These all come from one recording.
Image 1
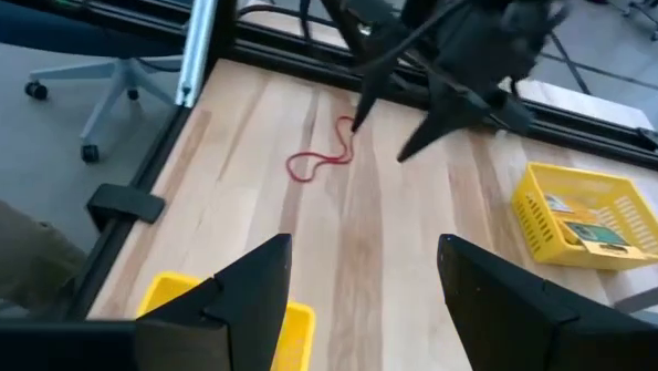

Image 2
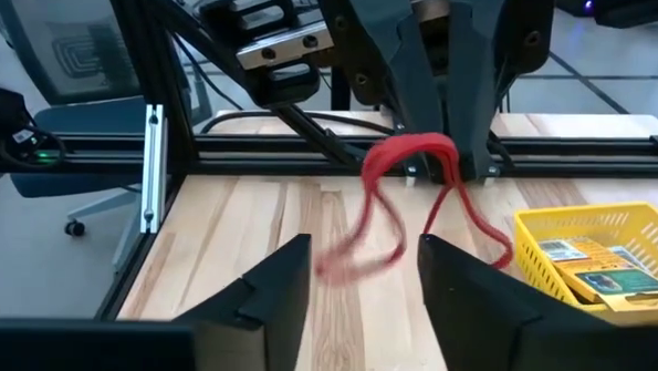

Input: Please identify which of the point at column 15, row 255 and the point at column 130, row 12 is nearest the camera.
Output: point at column 130, row 12
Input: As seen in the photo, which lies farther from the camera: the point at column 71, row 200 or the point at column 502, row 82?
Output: point at column 71, row 200
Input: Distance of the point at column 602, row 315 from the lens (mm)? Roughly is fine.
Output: 282
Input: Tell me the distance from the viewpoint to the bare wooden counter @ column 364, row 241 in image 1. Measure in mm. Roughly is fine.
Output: 365
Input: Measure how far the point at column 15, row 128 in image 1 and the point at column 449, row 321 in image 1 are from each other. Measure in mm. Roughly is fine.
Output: 1604
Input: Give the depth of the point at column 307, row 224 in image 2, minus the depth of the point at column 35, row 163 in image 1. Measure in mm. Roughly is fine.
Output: -800
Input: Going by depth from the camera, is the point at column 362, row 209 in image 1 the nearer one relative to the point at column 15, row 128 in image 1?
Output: Yes
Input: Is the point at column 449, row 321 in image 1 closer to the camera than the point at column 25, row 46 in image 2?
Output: Yes
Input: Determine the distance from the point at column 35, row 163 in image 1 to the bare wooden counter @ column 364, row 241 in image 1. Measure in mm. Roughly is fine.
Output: 1364
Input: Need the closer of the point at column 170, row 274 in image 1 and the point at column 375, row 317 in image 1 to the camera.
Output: point at column 170, row 274 in image 1
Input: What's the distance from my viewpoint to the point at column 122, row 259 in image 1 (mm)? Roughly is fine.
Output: 297
